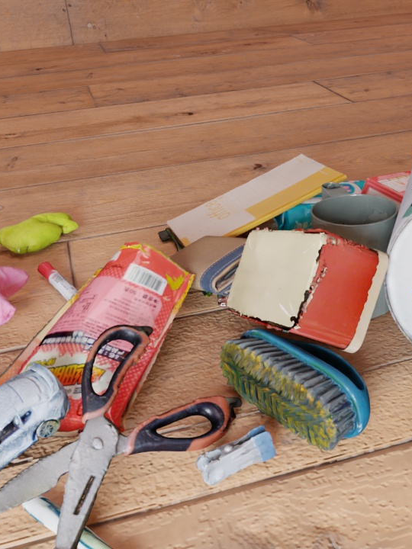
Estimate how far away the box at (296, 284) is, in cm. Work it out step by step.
Edge pixels: (240, 259), (376, 304)
Real span parallel to the image plane ≈ 12.2 cm
Span in pixels = √((376 - 240)² + (304 - 259)²) = 143 px
Focal length ≈ 700 px
Depth = focal length · real span / span in pixels = 700 · 12.2 / 143 = 59.7 cm
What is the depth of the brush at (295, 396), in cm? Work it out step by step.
Edge pixels: (226, 341), (363, 430)
Real span parallel to the image plane ≈ 12.9 cm
Span in pixels = √((363 - 226)² + (430 - 341)²) = 163 px
Depth = focal length · real span / span in pixels = 700 · 12.9 / 163 = 55.4 cm
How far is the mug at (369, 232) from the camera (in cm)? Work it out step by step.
Edge pixels: (382, 197), (372, 318)
Real span parallel to the image plane ≈ 12.3 cm
Span in pixels = √((382 - 372)² + (318 - 197)²) = 121 px
Depth = focal length · real span / span in pixels = 700 · 12.3 / 121 = 71.2 cm
